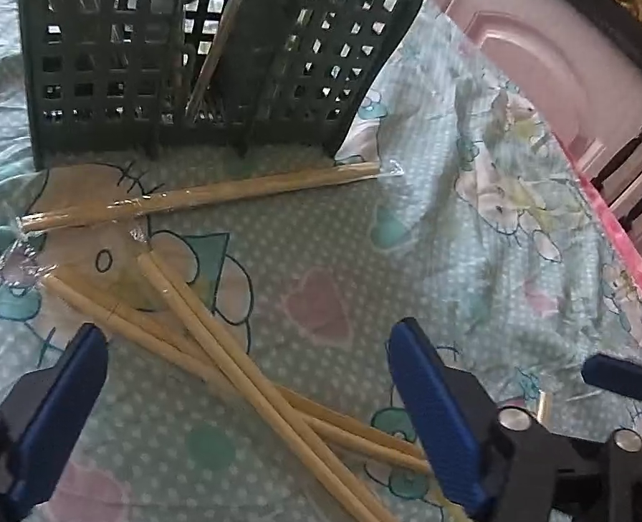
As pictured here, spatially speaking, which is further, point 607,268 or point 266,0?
point 607,268

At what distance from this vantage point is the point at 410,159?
0.935 ft

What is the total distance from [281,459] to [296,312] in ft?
0.208

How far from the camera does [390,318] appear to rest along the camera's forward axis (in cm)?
20.8

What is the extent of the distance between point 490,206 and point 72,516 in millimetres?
300

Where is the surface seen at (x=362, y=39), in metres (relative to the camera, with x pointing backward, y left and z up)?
(-0.195, -0.024, 0.106)

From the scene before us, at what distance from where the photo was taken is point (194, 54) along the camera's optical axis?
168mm

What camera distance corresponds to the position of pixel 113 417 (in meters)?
0.134

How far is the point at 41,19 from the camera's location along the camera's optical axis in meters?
0.118

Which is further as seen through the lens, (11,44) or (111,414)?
(11,44)

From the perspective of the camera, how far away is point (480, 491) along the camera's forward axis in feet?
0.219

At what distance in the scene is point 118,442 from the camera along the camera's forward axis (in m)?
0.130

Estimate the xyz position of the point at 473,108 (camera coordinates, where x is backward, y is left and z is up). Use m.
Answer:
(-0.374, -0.146, 0.135)

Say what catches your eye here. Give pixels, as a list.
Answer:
- dark green lattice utensil holder (199, 44)

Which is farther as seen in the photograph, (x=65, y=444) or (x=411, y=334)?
(x=411, y=334)

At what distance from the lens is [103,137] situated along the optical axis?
0.184m

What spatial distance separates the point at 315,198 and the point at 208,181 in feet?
0.186

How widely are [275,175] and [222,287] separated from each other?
0.074 meters
